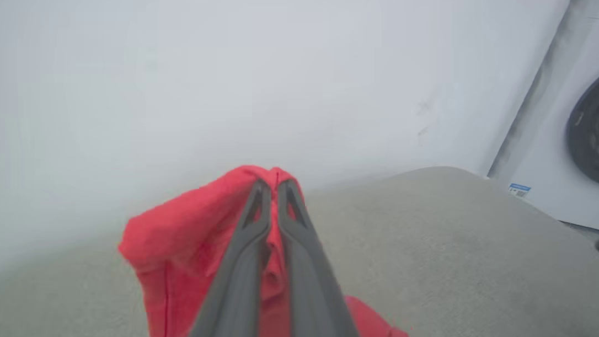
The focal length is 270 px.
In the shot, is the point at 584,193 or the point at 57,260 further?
the point at 584,193

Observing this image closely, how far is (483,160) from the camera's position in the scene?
1.164 meters

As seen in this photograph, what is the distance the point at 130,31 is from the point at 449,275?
0.632 metres

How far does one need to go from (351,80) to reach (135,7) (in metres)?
0.465

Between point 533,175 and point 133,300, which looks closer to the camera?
point 133,300

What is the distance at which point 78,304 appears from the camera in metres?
0.328

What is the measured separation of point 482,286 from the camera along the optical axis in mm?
394

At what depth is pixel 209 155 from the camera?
23.20 inches

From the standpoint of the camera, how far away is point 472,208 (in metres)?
0.564

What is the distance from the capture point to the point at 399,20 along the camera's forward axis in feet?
2.113

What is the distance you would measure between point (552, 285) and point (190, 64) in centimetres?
69.9

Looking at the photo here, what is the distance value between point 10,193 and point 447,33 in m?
1.056

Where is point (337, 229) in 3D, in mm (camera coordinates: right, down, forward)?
(65, 106, 476)

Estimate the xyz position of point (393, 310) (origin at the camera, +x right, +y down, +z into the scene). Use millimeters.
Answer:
(121, 184, 350)

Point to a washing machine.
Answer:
[596, 131]

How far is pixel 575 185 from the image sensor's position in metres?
1.107

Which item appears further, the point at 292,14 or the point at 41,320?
the point at 292,14

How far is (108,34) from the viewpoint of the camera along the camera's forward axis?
411 millimetres
